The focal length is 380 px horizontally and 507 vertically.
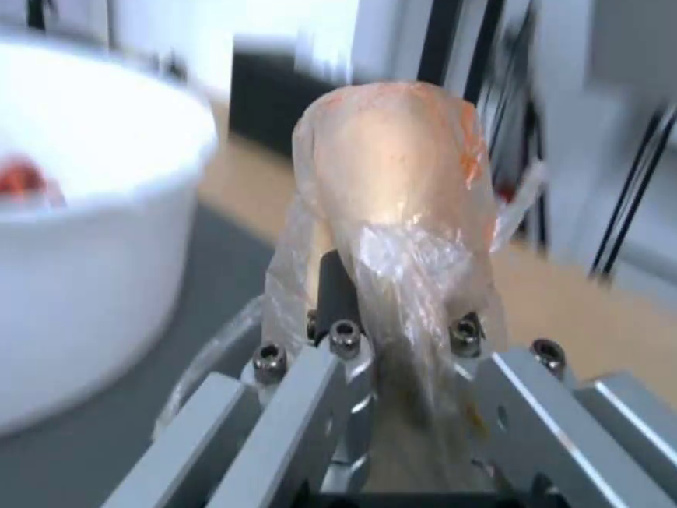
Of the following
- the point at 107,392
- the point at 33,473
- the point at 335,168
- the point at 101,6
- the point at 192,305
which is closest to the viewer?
the point at 335,168

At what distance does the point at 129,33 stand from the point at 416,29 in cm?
58.3

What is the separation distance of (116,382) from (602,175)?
9.013 feet

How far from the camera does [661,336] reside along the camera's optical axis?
1.241 feet

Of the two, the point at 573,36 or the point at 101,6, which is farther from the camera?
the point at 573,36

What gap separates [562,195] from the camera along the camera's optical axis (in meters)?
2.417

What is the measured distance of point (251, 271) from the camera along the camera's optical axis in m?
0.310

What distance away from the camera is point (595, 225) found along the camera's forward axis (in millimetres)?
2360

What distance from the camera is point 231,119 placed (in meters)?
0.533

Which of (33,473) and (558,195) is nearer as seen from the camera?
(33,473)

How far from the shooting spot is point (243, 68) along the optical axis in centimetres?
50.2

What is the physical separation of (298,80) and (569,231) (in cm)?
253.0

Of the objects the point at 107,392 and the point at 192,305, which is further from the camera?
the point at 192,305

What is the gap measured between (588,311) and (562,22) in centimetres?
235.0

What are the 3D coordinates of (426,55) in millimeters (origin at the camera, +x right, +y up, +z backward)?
(150, 254, -636)

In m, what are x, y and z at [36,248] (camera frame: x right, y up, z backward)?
(-0.117, 0.001, -0.148)

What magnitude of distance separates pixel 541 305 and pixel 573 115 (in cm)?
237.5

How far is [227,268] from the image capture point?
0.305 metres

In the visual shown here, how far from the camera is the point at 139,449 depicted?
0.185 meters

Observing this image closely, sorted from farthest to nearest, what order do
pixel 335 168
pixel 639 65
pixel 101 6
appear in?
pixel 639 65, pixel 101 6, pixel 335 168

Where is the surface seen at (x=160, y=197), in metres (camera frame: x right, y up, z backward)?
(-0.084, 0.020, -0.181)

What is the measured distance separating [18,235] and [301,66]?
412 millimetres

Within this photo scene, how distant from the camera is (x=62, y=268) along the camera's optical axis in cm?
15.8
